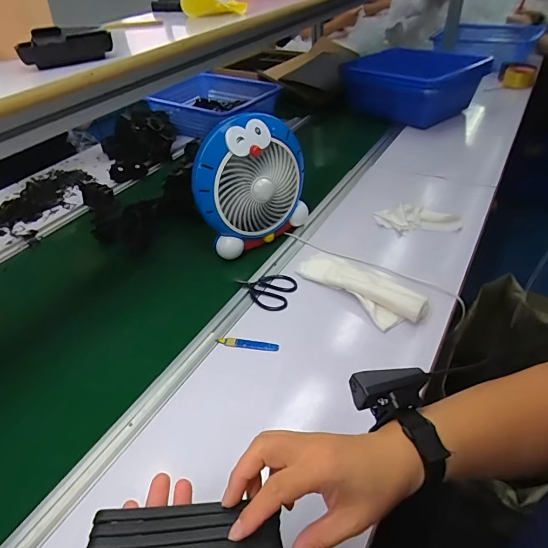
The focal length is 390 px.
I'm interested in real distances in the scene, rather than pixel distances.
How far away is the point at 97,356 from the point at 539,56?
1966 mm

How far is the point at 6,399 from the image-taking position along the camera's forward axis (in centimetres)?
90.8

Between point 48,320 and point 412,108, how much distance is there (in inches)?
44.14

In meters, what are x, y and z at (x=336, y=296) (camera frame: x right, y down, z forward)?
(0.110, 0.040, 0.676)

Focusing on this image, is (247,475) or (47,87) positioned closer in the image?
(247,475)

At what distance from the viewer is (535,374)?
392 mm

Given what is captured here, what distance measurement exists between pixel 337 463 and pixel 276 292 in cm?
40.7

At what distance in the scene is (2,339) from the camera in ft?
2.905

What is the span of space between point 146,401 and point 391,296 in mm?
398

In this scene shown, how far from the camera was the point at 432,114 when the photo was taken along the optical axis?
117.3 centimetres

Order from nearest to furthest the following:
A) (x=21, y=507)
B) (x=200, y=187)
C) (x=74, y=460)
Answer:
(x=200, y=187) < (x=21, y=507) < (x=74, y=460)

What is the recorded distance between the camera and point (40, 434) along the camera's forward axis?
0.946m

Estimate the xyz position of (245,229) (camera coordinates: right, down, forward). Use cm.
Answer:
(-5.5, -8.6, 75.2)

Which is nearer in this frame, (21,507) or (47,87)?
(47,87)

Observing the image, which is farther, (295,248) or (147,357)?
(147,357)

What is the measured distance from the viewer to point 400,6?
2.305 metres

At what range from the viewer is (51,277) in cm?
90.1

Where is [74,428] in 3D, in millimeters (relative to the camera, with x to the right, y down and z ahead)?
(-510, 395, 994)

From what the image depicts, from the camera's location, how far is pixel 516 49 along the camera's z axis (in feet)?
4.862

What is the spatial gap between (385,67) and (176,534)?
4.075 ft

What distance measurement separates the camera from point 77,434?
3.264 ft

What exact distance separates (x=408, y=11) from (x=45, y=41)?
7.583 ft

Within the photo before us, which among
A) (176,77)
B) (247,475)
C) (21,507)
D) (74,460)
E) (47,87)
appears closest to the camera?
(247,475)
